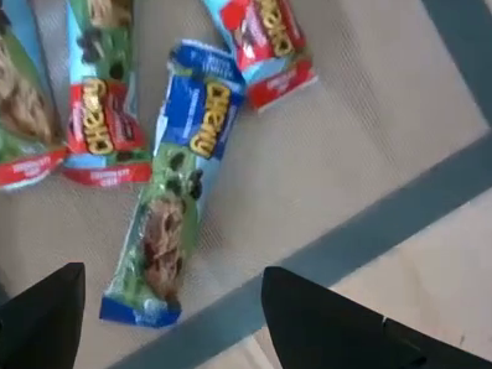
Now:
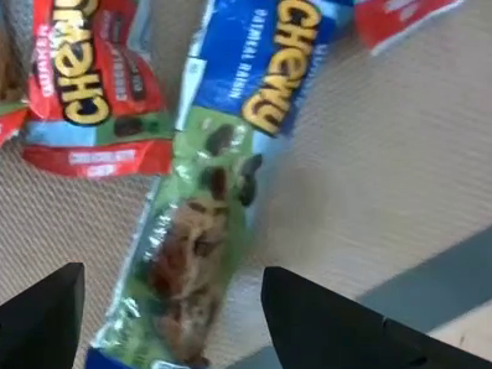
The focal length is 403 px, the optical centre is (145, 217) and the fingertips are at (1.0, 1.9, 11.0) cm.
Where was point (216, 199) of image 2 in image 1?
[176, 195]
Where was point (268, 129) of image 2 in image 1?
[204, 154]
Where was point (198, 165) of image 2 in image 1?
[166, 176]
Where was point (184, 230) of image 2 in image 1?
[158, 215]
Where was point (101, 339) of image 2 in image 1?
[111, 288]
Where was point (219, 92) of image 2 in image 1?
[176, 134]
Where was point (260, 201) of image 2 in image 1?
[206, 197]
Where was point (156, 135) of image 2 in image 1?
[141, 160]
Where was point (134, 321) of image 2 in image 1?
[131, 274]
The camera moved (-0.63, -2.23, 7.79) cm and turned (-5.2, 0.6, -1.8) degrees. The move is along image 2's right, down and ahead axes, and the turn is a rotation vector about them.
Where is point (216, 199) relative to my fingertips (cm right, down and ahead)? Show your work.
In image 1: (176, 195)
Lens distortion: small
Without the rotation = (176, 195) rotated by (5.2, -0.6, 1.8) degrees = (173, 159)
Shift in x = 173 - 216 = -43 px
Pixels from centre = 173 - 145 = 28 px
Depth = (focal length · move right - pixels from centre · move ahead) / shift = (403 · (-0.63) - 28 · 7.79) / (-43) = (-253.89 - 218.12) / (-43) = -472.01 / (-43) = 11.0 cm
Right of the camera = (x - centre x) · depth / focal length = (216 - 145) · 11.0 / 403 = 1.9 cm
Down from the camera = (y - centre y) · depth / focal length = (199 - 217) · 11.0 / 403 = -0.5 cm
Offset = (right, down, depth) - fingertips = (1.9, -0.5, 11.0) - (1.0, 1.9, 11.0) = (0.9, -2.4, 0.0) cm
Between the fingers? no
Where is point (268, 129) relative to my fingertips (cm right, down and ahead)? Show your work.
In image 1: (204, 154)
Lens distortion: small
Without the rotation = (204, 154) rotated by (5.2, -0.6, 1.8) degrees = (203, 118)
Shift in x = 203 - 268 = -65 px
Pixels from centre = 203 - 145 = 58 px
Depth = (focal length · move right - pixels from centre · move ahead) / shift = (403 · (-0.63) - 58 · 7.79) / (-65) = (-253.89 - 451.82) / (-65) = -705.71 / (-65) = 10.9 cm
Right of the camera = (x - centre x) · depth / focal length = (268 - 145) · 10.9 / 403 = 3.3 cm
Down from the camera = (y - centre y) · depth / focal length = (129 - 217) · 10.9 / 403 = -2.4 cm
Offset = (right, down, depth) - fingertips = (3.3, -2.4, 10.9) - (1.0, 1.9, 11.0) = (2.3, -4.3, -0.1) cm
Between the fingers? no
